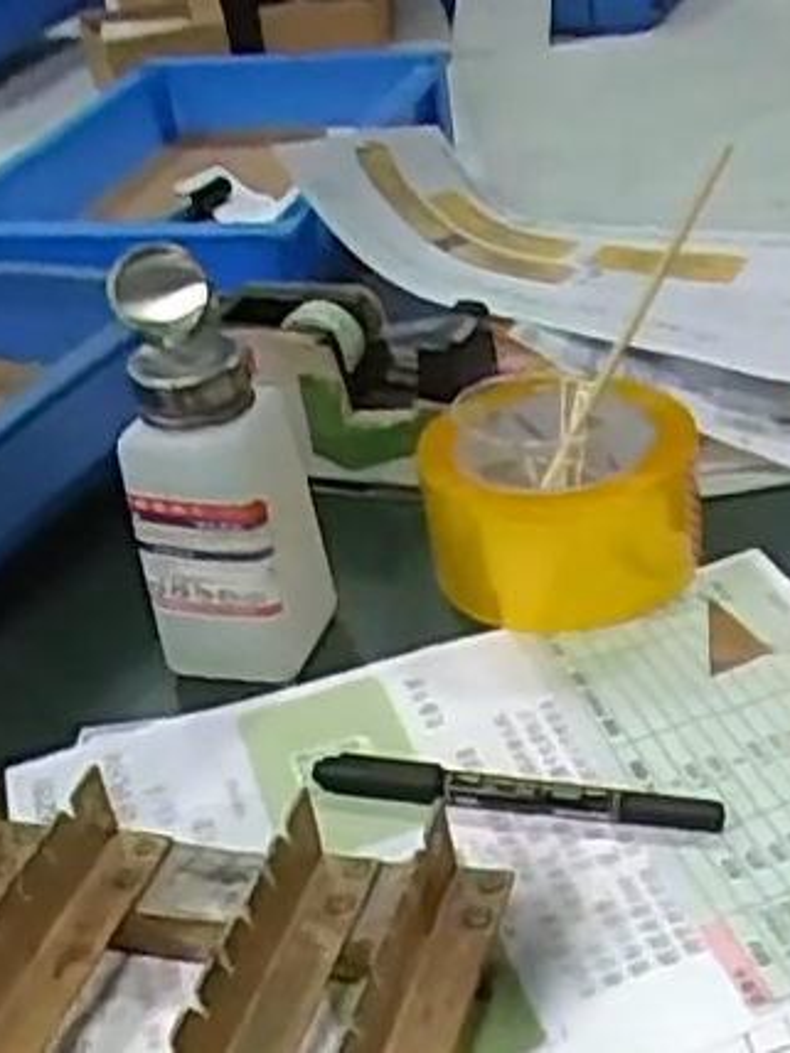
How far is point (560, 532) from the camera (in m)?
0.549
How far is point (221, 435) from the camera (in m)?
0.492
